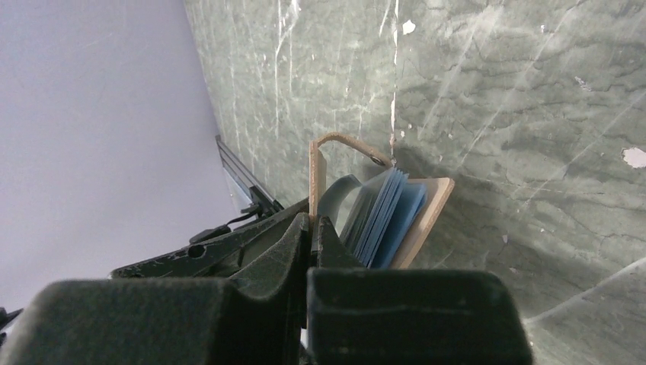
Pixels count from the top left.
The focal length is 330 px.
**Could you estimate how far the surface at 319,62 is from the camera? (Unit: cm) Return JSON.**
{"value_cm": 25.4}

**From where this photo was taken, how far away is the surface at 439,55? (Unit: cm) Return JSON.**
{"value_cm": 16.0}

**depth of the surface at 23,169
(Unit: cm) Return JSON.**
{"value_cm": 53.1}

